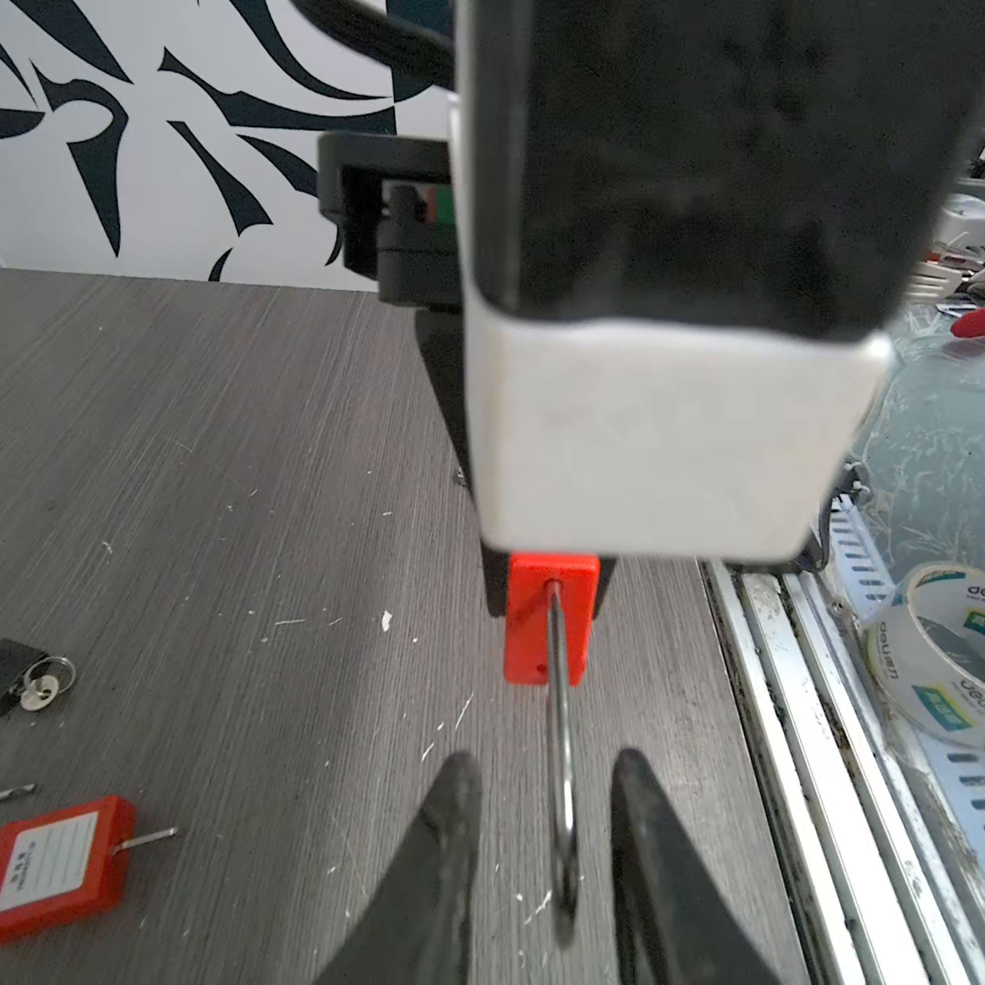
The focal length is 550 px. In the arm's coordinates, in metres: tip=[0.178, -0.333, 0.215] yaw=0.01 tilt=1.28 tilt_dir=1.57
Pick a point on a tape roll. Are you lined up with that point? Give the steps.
Tape roll: at (950, 597)
Going straight down, the gripper lands at: (514, 973)
Error right in the picture ≈ 0.271 m
Error up in the picture ≈ 0.166 m
Picture right, in the arm's axes = (cos(yaw), sin(yaw)) = (cos(0.01), sin(0.01)) = (1.000, 0.010)
Picture up, in the arm's axes = (-sin(yaw), cos(yaw)) = (-0.010, 1.000)
Move = error right × picture right + error up × picture up = 0.271 × (1.000, 0.010) + 0.166 × (-0.010, 1.000) = (0.269, 0.169) m
New position = tip + move = (0.178, -0.333) + (0.269, 0.169) = (0.447, -0.164) m
Length of the move = √(0.269² + 0.169²) = 0.318 m
Lined up (within 0.02 m)? 0.318 ≥ 0.02, so no
